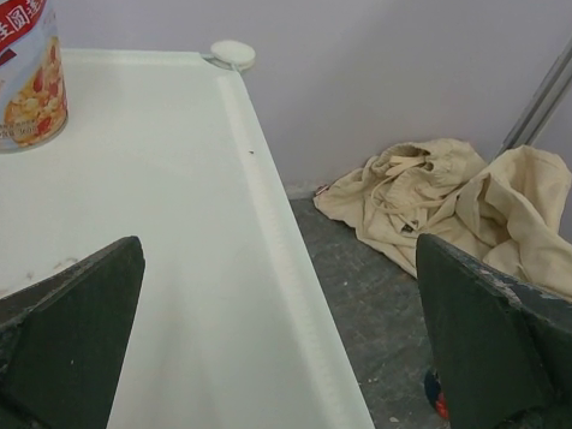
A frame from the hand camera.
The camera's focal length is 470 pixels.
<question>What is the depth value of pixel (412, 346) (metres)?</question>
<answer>~0.583 metres</answer>
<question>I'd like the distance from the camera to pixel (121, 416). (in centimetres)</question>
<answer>~17.6 centimetres</answer>
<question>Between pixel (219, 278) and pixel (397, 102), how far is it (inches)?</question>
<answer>~20.3 inches</answer>
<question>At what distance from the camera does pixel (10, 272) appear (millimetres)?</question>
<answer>~208 millimetres</answer>
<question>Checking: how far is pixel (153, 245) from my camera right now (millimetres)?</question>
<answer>~231 millimetres</answer>
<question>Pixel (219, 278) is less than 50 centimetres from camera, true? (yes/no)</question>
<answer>yes</answer>
